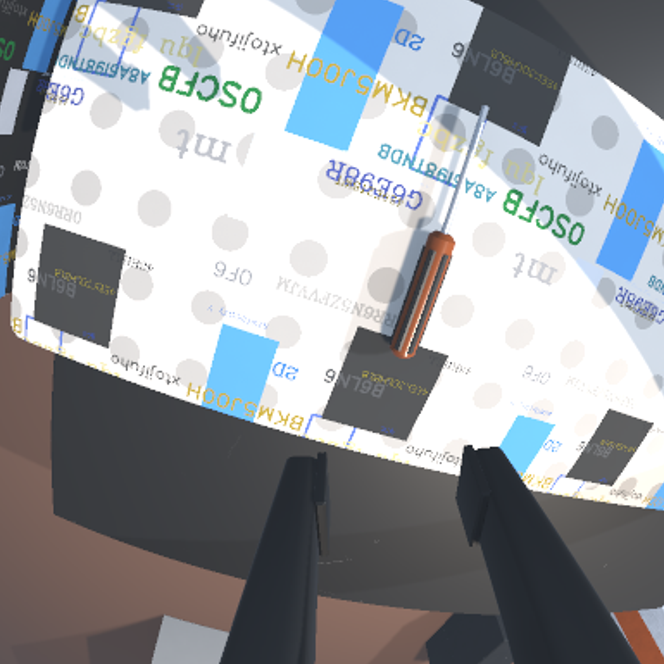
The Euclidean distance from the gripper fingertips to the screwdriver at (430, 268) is 6.3 inches.
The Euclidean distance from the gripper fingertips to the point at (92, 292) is 9.1 inches.
